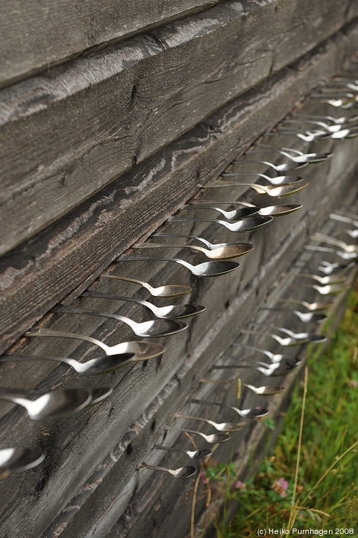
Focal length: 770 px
Checking: how far is the metal spoon @ 109,350 from my camera right now (cm)? -> 92.2 centimeters.
As seen in the photo, which lies farther from the camera: pixel 116,238 or the spoon handle @ 65,336? -> Pixel 116,238.
Give the depth of pixel 4,87 relative to the camera. [cm] -> 85.0 centimeters.
Tell me the distance from the viewpoint to pixel 84,89. [cm] -> 94.8 centimeters.
